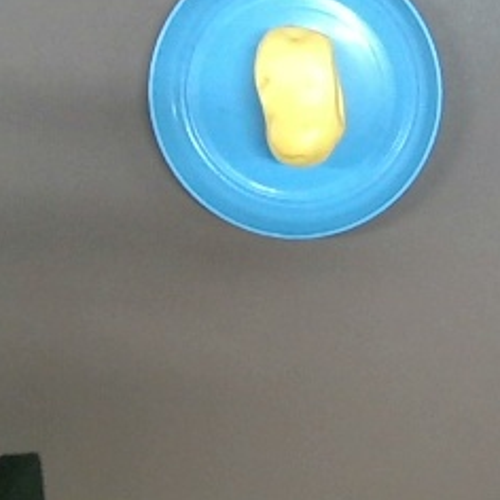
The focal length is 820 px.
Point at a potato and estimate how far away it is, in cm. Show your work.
Pixel: (299, 96)
Edge pixels: (286, 26), (313, 163)
Size in pixels = sqrt((313 - 286)^2 + (163 - 26)^2) = 140 px
True size ≈ 8.9 cm
Depth = focal length * true size / size in pixels = 820 * 8.9 / 140 = 52.1 cm
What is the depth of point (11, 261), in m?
0.595
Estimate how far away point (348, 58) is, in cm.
55.5
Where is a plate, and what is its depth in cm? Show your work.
Pixel: (386, 111)
Edge pixels: (149, 92), (443, 92)
Size in pixels = 443 - 149 = 294 px
True size ≈ 19.7 cm
Depth = focal length * true size / size in pixels = 820 * 19.7 / 294 = 54.9 cm
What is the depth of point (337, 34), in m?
0.552
